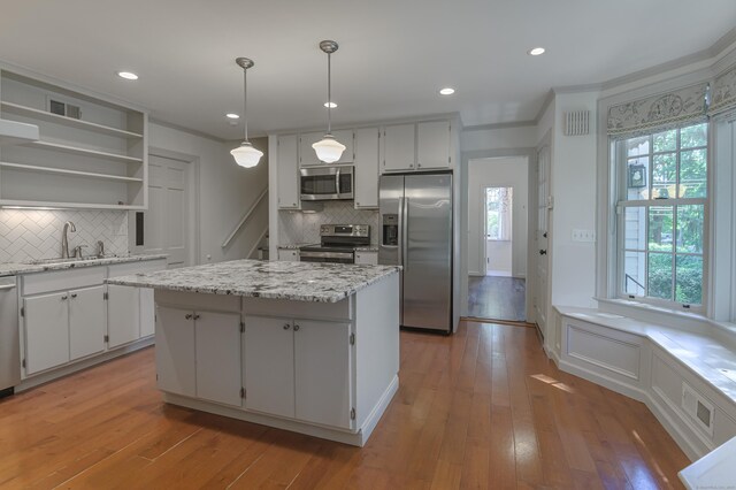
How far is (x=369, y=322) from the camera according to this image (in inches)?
86.2

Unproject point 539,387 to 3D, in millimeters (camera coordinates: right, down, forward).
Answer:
(1326, 1095, 2809)

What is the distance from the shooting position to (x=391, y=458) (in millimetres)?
1947

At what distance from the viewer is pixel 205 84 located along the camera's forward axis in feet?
10.8

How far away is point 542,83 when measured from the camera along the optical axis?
10.6 feet

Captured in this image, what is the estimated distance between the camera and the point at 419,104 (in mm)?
3811

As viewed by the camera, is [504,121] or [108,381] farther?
[504,121]

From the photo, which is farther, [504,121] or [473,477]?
[504,121]

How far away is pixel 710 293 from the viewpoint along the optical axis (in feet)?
8.41

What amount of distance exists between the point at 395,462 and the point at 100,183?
12.6 ft

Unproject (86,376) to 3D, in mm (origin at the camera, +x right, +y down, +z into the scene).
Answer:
(-2307, 1081, 2988)

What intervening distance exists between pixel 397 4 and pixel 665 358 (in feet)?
8.97

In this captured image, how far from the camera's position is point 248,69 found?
2984 millimetres

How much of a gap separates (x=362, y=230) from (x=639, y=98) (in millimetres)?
3100

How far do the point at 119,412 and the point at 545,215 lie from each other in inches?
159

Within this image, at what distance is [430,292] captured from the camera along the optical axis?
13.7 ft

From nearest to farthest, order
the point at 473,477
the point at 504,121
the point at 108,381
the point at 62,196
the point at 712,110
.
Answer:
the point at 473,477 → the point at 712,110 → the point at 108,381 → the point at 62,196 → the point at 504,121

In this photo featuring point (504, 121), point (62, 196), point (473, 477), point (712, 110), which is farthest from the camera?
point (504, 121)

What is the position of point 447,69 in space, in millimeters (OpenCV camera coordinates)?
(651, -1429, 2967)

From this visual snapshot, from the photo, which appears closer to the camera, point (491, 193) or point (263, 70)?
point (263, 70)

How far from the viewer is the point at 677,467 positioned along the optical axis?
6.12 ft

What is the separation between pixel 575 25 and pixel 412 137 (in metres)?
2.13

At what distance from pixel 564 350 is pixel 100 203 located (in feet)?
15.3
